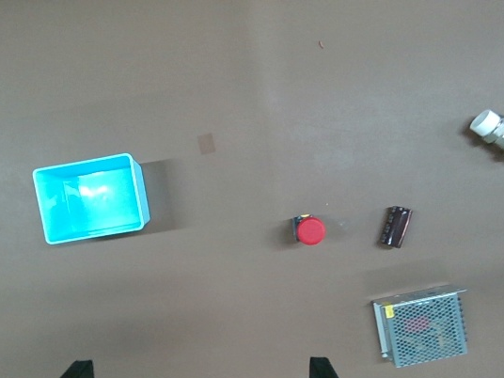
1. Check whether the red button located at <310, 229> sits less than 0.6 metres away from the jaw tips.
Yep.
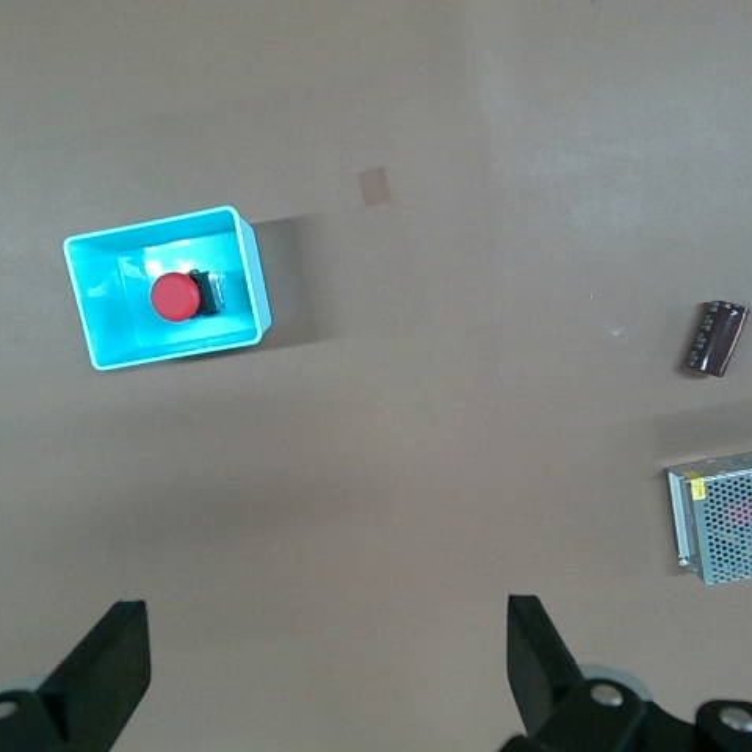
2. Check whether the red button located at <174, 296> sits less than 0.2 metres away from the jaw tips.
Nope.
